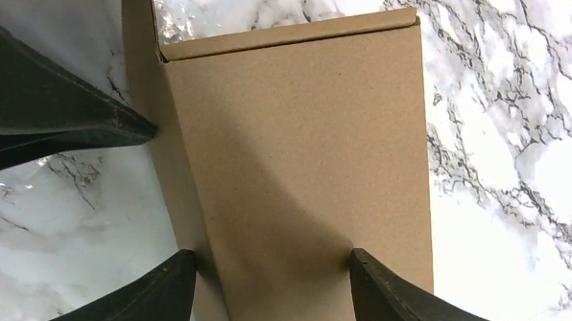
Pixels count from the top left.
the cardboard at (289, 148) z-depth - 0.127m
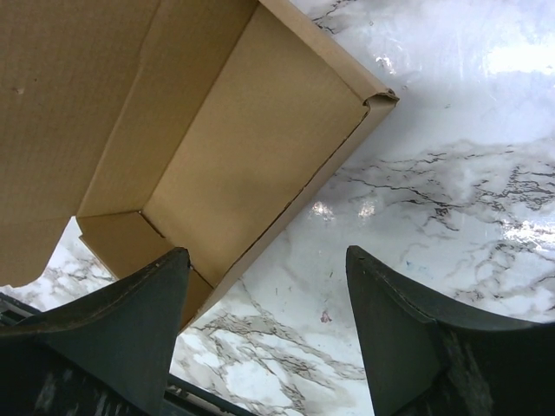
the cardboard at (172, 123) z-depth - 0.207m
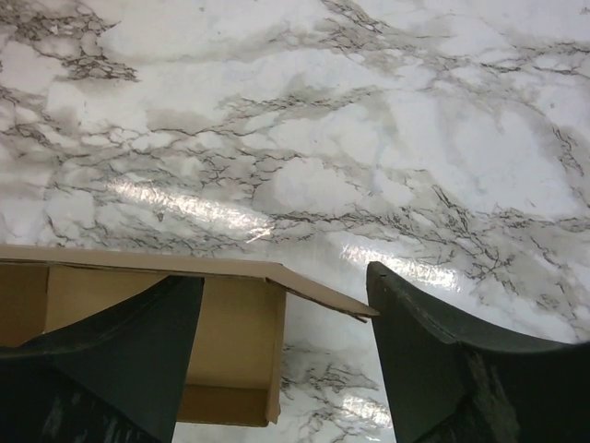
the cardboard at (53, 286) z-depth - 0.269m
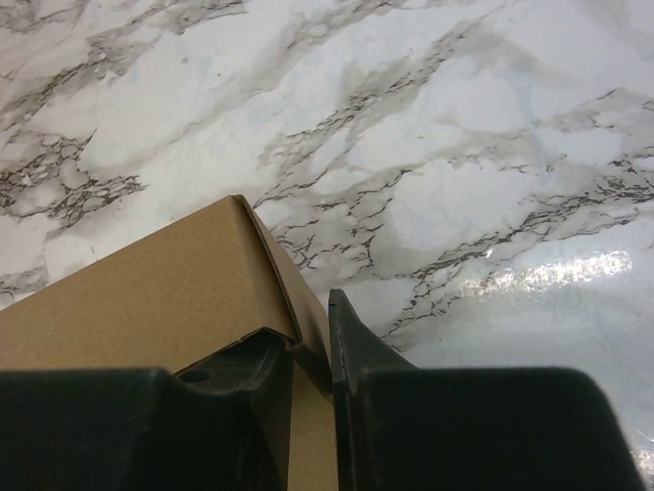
the cardboard at (209, 280) z-depth - 0.110m
